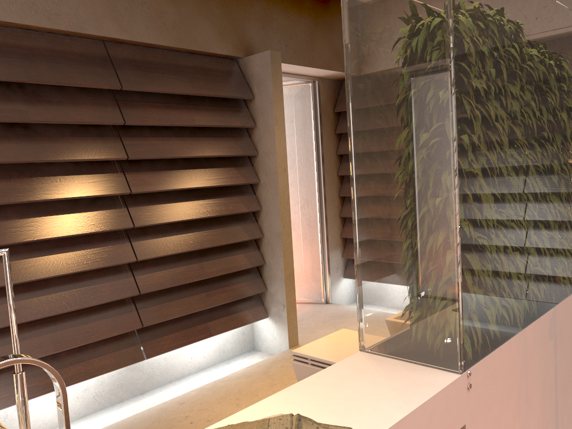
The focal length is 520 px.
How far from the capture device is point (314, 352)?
212cm

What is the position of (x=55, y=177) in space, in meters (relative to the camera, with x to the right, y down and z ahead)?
(-1.16, -0.18, 2.64)

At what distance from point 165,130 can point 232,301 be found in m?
1.22

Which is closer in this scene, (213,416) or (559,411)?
(559,411)

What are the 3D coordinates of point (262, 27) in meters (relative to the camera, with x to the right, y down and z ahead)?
(-0.16, -1.32, 3.70)

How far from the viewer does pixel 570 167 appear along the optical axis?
7.22 feet

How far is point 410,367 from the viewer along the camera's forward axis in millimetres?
1553

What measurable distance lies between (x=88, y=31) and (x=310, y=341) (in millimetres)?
2417

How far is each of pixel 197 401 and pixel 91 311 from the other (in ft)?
2.46

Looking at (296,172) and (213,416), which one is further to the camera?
(296,172)

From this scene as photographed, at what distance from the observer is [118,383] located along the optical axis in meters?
3.04

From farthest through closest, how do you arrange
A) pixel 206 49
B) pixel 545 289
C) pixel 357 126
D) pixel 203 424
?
pixel 206 49 > pixel 203 424 > pixel 545 289 > pixel 357 126

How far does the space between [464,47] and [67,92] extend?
2.06 meters

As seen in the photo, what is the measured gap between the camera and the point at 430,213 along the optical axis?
149 cm

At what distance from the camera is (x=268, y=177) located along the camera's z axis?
11.6 ft

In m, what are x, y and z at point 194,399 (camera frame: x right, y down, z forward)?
(-0.50, 1.01, 2.86)

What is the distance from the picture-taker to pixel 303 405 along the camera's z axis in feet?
4.43

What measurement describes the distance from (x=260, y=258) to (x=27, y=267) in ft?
5.05

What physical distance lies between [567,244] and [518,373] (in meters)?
0.68

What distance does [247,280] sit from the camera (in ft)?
11.8

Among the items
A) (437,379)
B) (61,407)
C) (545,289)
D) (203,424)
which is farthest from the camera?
(203,424)

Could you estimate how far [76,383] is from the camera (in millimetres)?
2671

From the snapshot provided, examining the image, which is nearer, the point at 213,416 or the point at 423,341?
the point at 423,341
